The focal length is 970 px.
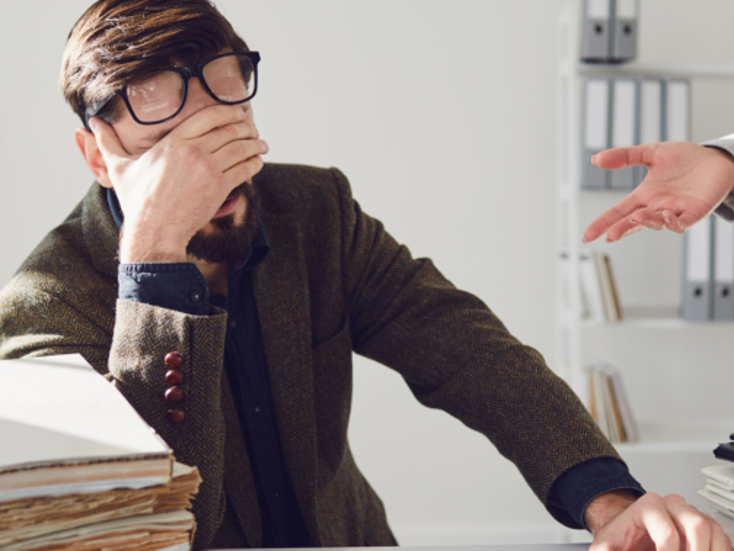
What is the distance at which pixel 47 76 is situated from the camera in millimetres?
3007

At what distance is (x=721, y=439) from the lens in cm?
282

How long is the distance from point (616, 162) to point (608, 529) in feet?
1.12

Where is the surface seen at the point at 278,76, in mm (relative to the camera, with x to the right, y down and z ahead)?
(-277, -626, 3057)

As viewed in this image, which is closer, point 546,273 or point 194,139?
point 194,139

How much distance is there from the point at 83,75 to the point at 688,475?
2.54 metres

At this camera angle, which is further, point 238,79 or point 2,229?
point 2,229

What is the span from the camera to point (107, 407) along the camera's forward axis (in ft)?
2.34

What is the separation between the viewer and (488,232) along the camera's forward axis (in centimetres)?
311

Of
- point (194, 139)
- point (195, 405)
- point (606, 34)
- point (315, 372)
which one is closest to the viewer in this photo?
point (195, 405)

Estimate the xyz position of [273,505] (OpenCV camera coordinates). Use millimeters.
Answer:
(-111, 271, 1152)

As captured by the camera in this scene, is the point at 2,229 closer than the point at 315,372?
No

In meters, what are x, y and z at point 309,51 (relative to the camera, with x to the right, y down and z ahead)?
(-0.18, -0.70, 3.06)

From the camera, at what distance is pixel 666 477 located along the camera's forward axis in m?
3.06

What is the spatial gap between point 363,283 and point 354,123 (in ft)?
6.21

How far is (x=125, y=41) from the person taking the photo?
1.07 meters

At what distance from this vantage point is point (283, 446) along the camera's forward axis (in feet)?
3.78

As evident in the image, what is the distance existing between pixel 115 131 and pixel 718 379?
8.55 feet

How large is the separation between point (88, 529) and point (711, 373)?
9.39 ft

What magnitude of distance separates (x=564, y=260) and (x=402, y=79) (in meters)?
0.77

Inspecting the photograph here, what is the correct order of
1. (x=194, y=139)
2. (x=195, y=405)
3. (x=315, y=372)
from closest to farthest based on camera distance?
(x=195, y=405) < (x=194, y=139) < (x=315, y=372)

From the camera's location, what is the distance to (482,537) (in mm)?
3110

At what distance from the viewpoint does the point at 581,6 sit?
2799 millimetres
